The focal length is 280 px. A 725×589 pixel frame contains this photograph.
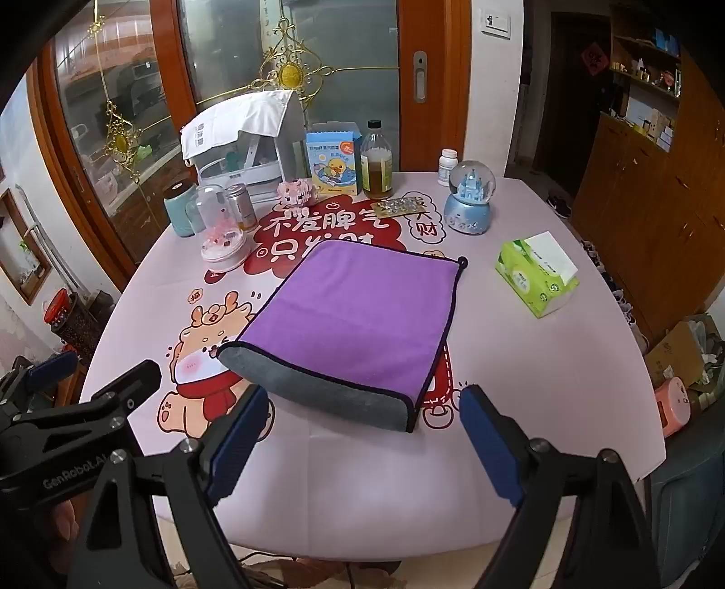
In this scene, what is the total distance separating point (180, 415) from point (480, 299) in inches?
20.33

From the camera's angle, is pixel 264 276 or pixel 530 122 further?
pixel 530 122

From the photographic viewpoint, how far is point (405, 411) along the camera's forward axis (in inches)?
11.98

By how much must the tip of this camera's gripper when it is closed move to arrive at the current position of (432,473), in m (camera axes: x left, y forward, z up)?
(-0.080, 0.152, -0.156)

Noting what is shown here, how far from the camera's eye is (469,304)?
43.2cm

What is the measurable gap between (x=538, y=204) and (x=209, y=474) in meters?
0.877

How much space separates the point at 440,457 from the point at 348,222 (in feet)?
1.628

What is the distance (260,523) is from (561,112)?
145.83 inches

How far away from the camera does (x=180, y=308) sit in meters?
0.462

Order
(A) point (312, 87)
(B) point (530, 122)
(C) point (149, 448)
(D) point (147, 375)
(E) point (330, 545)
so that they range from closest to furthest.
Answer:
(D) point (147, 375) → (E) point (330, 545) → (C) point (149, 448) → (A) point (312, 87) → (B) point (530, 122)

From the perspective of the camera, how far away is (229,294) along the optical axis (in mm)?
476

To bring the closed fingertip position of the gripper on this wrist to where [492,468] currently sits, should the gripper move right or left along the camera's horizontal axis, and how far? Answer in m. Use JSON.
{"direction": "right", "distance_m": 0.046}

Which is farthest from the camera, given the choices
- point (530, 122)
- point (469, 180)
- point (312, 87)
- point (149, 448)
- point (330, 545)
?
point (530, 122)

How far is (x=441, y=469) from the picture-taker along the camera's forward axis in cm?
28.3

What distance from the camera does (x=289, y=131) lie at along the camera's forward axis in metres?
0.599

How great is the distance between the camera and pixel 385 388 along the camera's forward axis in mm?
350

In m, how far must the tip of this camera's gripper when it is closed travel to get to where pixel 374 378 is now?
0.235

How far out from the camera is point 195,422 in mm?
325

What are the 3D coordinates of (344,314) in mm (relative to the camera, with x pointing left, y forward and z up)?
(30, 428, -5)

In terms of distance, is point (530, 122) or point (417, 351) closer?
point (417, 351)

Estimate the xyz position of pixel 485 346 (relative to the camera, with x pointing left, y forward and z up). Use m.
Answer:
(-0.181, 0.382, -0.053)

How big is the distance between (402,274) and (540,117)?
350.9cm

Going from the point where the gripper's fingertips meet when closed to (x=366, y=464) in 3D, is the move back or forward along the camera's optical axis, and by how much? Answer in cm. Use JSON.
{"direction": "forward", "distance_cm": 16.4}

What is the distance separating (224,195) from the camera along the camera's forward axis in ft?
1.480

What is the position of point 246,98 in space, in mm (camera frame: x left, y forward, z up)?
(282, 478, 512)

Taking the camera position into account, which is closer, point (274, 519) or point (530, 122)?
point (274, 519)

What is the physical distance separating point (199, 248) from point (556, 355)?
0.778 metres
